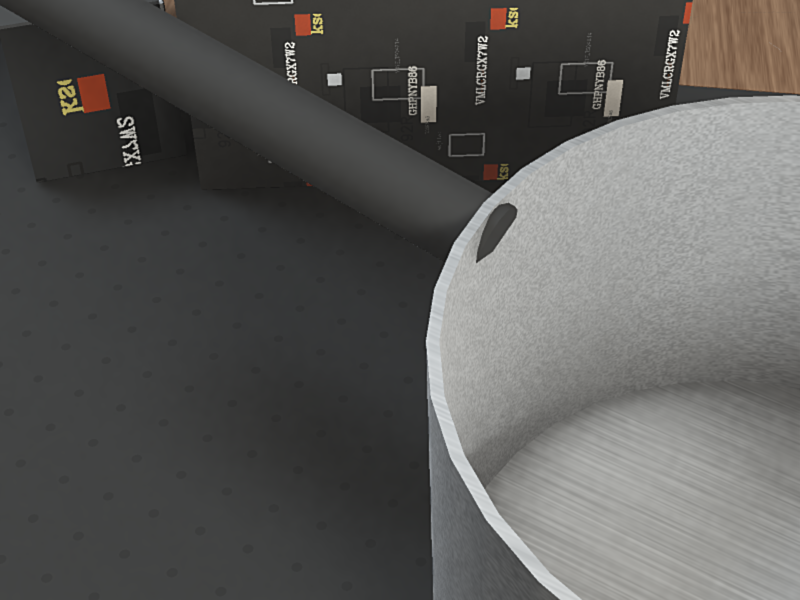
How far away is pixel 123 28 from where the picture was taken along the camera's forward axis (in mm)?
363

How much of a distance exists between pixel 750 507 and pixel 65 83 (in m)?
0.292

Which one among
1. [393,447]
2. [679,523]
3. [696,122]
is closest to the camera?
[696,122]

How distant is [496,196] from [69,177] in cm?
25.0

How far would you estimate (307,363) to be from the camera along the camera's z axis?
1.493 feet

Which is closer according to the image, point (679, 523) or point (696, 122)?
point (696, 122)

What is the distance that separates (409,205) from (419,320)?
13.5 cm

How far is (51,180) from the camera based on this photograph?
0.530 metres

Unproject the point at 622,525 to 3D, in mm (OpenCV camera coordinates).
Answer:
(67, 68, 400)

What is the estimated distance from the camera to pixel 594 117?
508 mm

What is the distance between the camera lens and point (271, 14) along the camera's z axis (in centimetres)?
47.0

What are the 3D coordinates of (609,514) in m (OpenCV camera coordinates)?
(0.064, 0.065, 0.403)

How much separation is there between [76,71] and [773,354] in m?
0.274

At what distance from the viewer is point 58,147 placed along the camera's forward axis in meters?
0.519

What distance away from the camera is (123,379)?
450 mm

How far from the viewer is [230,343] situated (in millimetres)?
462

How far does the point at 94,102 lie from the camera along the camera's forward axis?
51.0 centimetres

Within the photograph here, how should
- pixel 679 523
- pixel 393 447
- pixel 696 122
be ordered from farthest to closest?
pixel 393 447 → pixel 679 523 → pixel 696 122

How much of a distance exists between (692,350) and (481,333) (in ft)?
0.342

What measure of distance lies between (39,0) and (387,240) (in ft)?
0.569

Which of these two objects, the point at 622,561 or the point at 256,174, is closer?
the point at 622,561

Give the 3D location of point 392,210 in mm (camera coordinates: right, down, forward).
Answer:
(-2, -23, 342)
